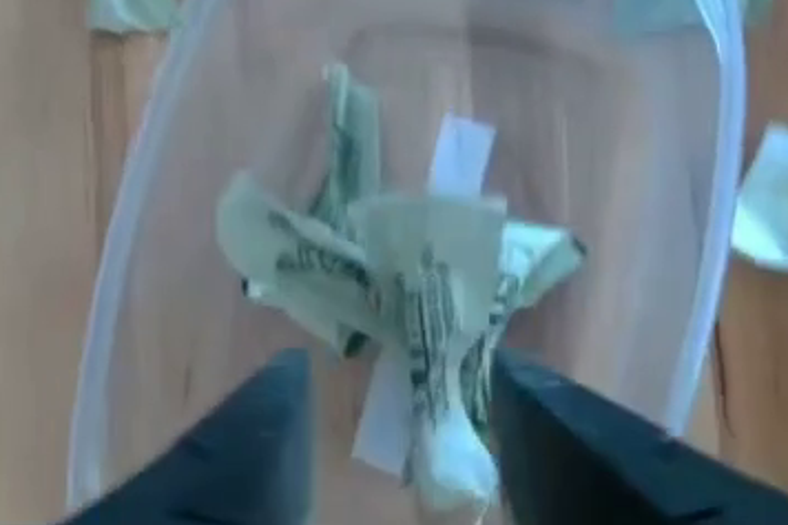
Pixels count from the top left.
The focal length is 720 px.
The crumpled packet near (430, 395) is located 4 centimeters from the end effector's fingertips.
